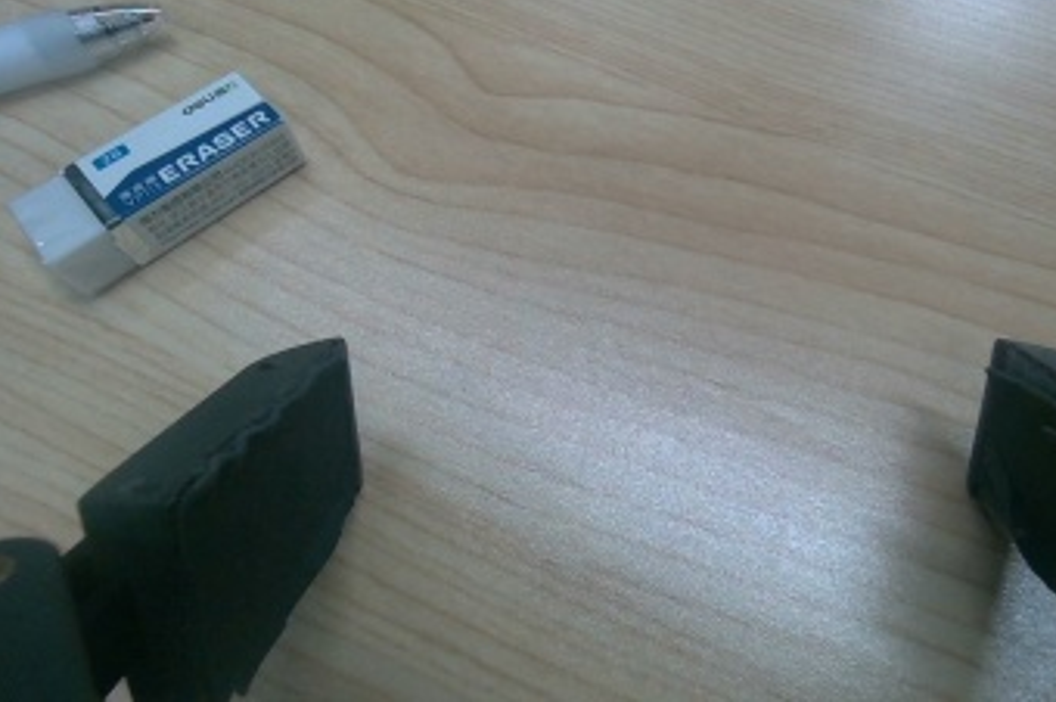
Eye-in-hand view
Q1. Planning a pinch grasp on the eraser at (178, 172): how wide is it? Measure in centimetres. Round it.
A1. 2

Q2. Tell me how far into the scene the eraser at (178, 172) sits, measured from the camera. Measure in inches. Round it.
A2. 4

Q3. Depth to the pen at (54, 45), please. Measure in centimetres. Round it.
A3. 13

